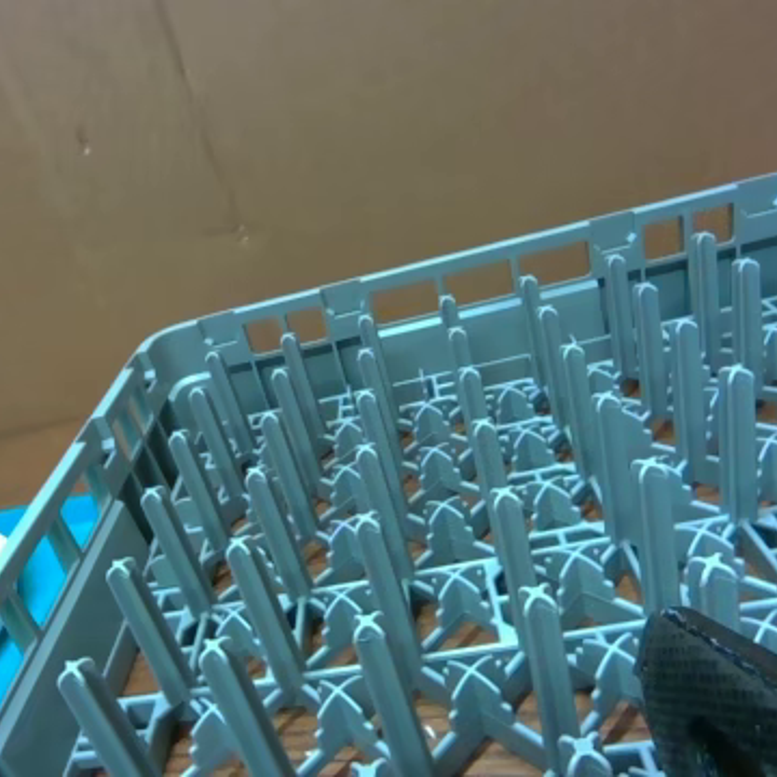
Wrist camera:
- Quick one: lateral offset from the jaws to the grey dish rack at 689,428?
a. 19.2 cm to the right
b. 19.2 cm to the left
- a
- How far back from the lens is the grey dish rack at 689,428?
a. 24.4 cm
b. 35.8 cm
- b
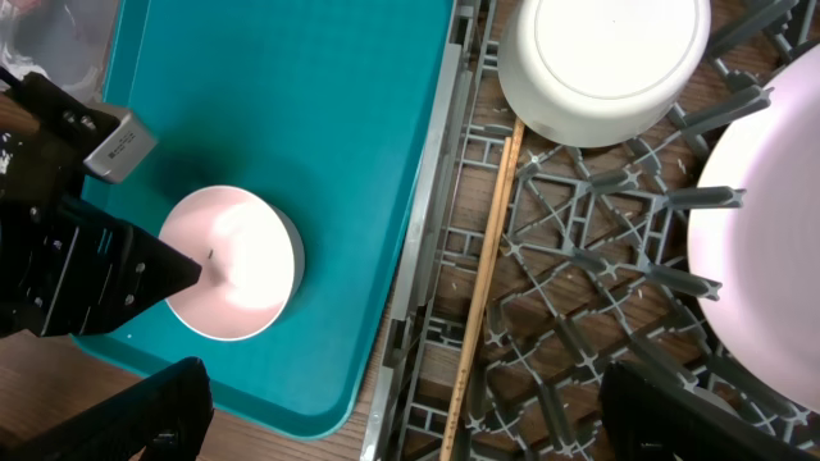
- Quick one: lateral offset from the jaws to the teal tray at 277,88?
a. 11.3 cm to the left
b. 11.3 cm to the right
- a
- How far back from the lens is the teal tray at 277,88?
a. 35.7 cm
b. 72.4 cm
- a
